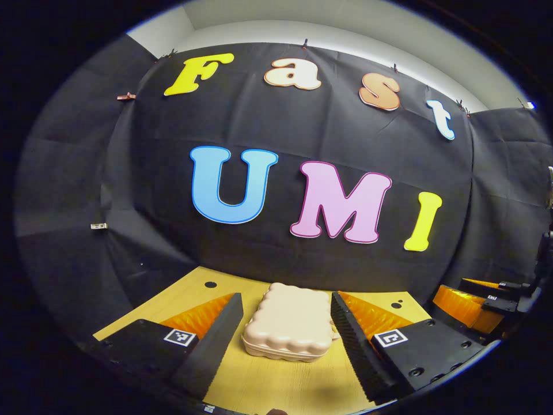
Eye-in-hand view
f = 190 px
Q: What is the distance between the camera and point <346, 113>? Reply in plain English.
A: The camera is 0.562m from point <346, 113>.
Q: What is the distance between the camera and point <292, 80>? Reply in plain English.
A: The camera is 0.554m from point <292, 80>.
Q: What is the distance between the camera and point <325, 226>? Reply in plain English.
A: The camera is 0.639m from point <325, 226>.
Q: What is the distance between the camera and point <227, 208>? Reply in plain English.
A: The camera is 0.642m from point <227, 208>.
